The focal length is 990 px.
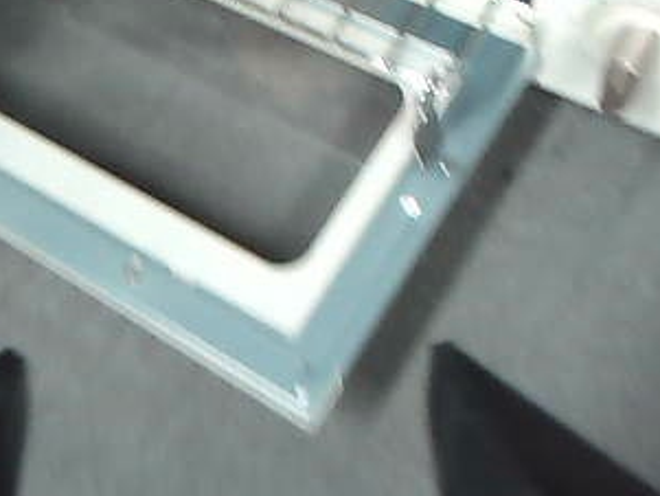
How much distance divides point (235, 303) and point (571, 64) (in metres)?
0.15

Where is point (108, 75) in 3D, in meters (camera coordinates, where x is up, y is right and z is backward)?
(0.077, -0.100, -0.434)

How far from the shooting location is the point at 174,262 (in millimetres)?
357

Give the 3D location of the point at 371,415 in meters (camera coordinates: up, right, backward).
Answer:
(-0.061, 0.015, -0.374)

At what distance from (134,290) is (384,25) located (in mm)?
140

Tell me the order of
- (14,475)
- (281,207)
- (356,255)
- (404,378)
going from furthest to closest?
(281,207) → (404,378) → (356,255) → (14,475)

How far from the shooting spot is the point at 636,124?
0.37 meters

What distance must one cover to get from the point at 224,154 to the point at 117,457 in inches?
5.10

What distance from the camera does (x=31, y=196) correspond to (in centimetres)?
37.0

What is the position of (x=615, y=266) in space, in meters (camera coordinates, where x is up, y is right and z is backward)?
(-0.006, 0.105, -0.386)

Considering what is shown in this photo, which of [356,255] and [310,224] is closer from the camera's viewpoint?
[356,255]

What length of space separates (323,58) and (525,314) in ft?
0.45

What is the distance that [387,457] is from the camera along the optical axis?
0.37 m

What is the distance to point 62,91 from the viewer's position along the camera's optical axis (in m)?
0.43

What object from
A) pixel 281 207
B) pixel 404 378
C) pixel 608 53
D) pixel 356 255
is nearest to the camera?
pixel 608 53

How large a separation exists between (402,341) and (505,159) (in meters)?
0.09

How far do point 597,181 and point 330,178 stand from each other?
10.4 cm

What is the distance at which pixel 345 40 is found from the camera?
37.9 centimetres

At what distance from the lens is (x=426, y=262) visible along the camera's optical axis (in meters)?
0.39

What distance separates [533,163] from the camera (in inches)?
15.88

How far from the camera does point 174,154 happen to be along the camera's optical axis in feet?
1.37

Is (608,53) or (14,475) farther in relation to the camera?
(608,53)

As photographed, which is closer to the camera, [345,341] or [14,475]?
[14,475]
